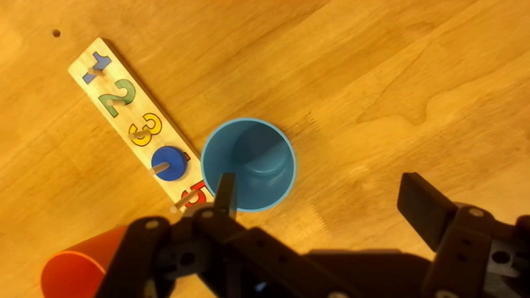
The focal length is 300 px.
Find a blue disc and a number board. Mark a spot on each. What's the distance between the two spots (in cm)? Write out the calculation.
Blue disc: at (174, 159), depth ≈ 32.6 cm
Number board: at (138, 122), depth ≈ 33.4 cm
Difference across the image ≈ 5.8 cm
Depth difference = 33.4 - 32.6 = 0.8 cm
Straight-line distance = √(difference across the image² + depth difference²) = √(5.8² + 0.8²) = 5.9 cm
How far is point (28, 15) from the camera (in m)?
0.341
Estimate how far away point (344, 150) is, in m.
0.313
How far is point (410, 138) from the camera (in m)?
0.301
